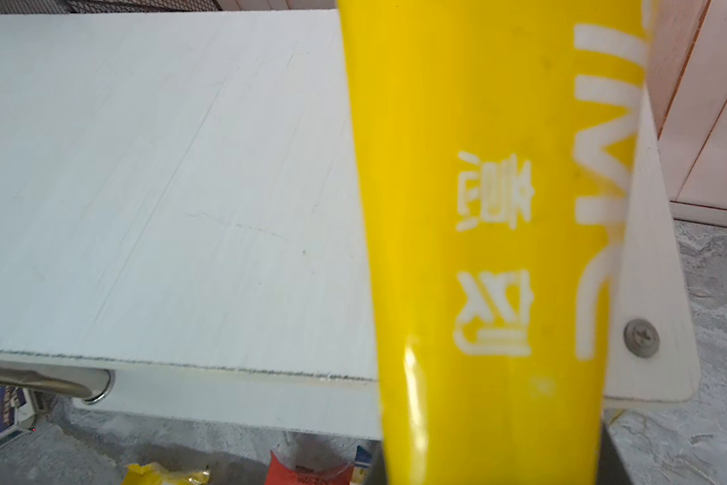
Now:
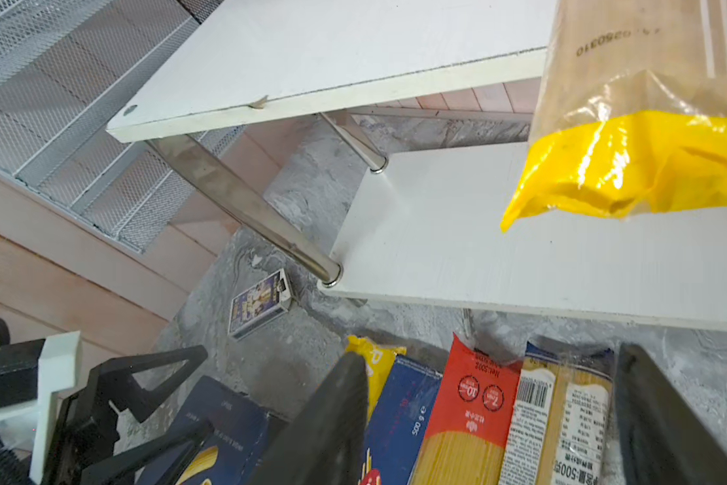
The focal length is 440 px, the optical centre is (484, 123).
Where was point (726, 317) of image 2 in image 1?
hidden
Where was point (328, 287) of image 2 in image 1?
[90, 403]
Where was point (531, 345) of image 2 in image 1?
[361, 450]
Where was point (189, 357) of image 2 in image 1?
out of view
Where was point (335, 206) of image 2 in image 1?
hidden
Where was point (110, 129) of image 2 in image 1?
out of view
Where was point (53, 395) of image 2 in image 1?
out of view
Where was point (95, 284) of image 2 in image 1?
out of view
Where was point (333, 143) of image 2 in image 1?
hidden
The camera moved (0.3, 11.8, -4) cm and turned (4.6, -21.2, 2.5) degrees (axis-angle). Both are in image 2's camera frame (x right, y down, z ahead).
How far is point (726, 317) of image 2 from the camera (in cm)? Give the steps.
Match in image 1: hidden, so can't triangulate
Depth ≈ 35.5 cm
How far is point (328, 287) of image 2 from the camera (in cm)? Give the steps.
Match in image 1: (90, 403)
Lens distortion: small, but non-square pixels can throw off triangulation
Depth ≈ 53.7 cm
